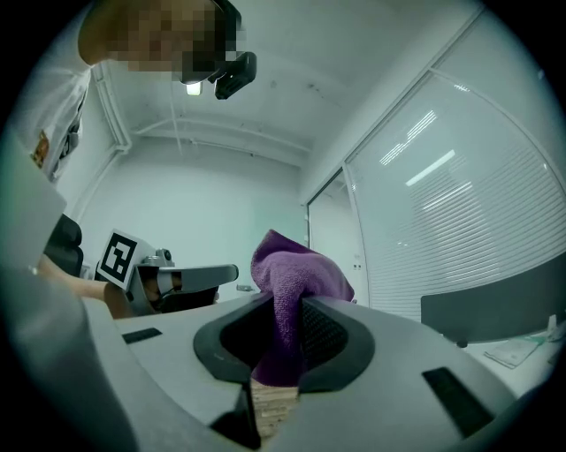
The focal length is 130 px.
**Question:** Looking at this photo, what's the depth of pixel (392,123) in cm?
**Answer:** approximately 78.9 centimeters

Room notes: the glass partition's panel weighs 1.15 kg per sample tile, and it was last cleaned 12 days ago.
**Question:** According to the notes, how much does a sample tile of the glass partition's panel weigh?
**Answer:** A sample tile of the glass partition's panel weighs 1.15 kg.

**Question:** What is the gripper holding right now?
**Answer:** A purple cloth

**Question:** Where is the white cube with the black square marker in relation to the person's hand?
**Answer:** The marker cube is next to the person's hand, mounted on the device by their wrist.

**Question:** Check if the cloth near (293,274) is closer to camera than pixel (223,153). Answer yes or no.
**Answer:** yes

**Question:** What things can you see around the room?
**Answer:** Purple cloth, gripper, person, marker cube, glass partition, blinds, dark screen or panel, ceiling light

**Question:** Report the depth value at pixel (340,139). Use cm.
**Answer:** approximately 149.2 centimeters

